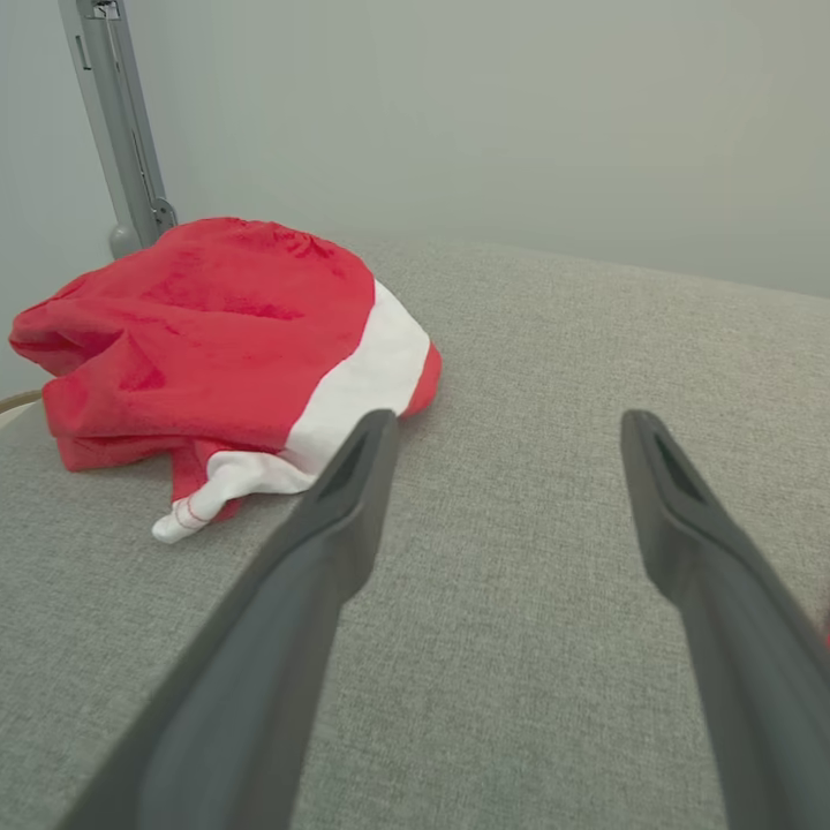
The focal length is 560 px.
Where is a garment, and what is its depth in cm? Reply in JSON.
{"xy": [225, 347], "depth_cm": 24.7}
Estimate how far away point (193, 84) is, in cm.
72.1
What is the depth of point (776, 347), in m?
0.345
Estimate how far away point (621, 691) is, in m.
0.179
